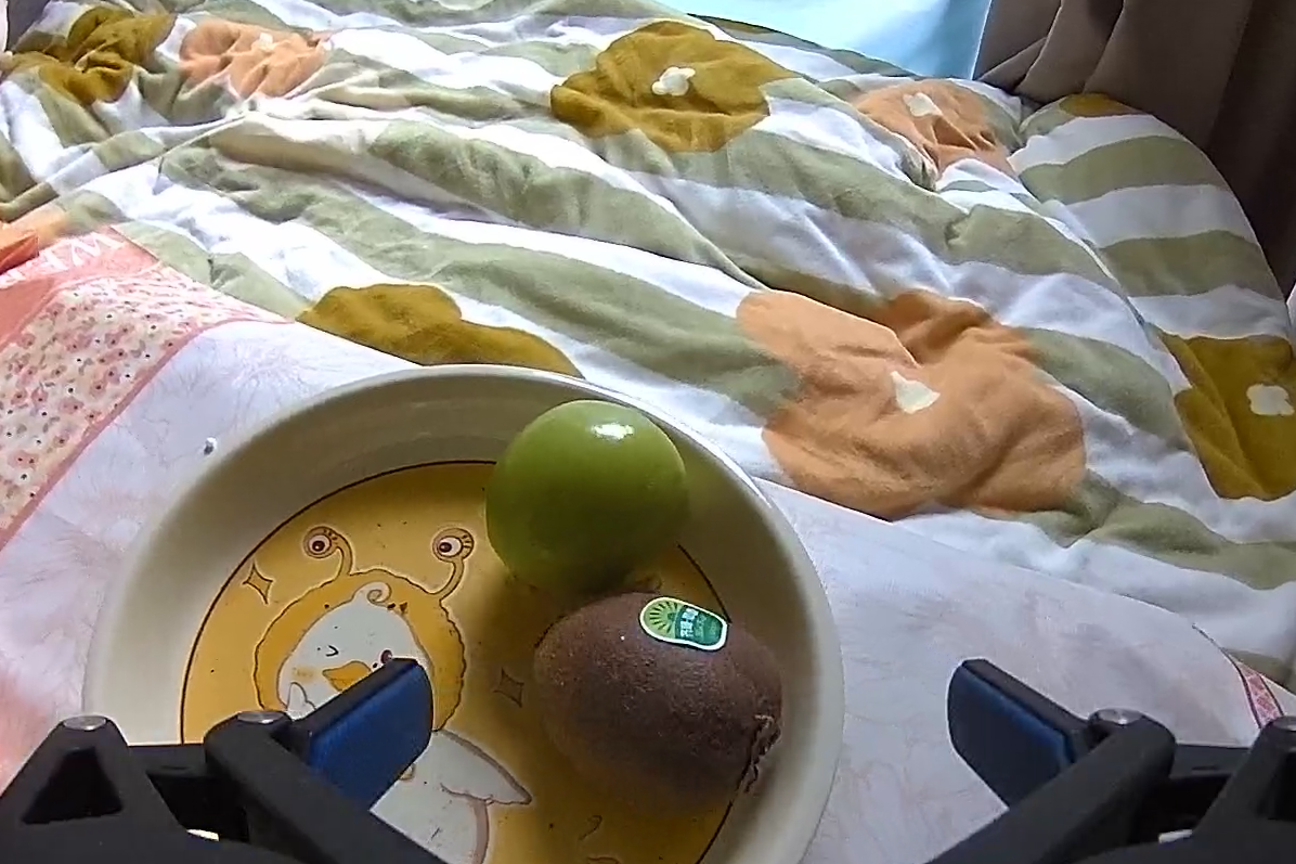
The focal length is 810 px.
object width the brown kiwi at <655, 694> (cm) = 6.1
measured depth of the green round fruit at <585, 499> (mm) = 207
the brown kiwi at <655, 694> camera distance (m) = 0.178
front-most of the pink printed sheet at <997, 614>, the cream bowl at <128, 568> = cream bowl
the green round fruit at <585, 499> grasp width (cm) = 5.6
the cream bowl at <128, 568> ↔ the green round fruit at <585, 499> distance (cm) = 13.5
